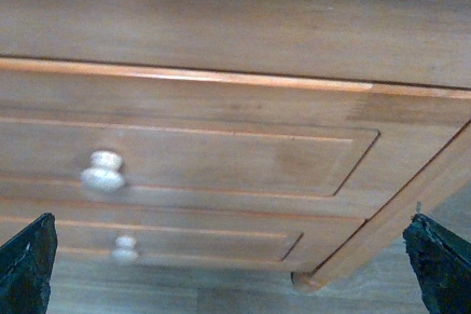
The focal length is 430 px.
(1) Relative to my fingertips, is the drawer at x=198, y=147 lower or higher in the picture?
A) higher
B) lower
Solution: A) higher
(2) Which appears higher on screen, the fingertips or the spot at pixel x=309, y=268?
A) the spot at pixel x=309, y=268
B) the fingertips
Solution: B) the fingertips
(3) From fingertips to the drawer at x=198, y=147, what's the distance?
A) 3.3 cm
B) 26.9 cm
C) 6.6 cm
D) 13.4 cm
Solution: D) 13.4 cm
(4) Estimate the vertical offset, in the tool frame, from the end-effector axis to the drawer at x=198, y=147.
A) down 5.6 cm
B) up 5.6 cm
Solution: A) down 5.6 cm
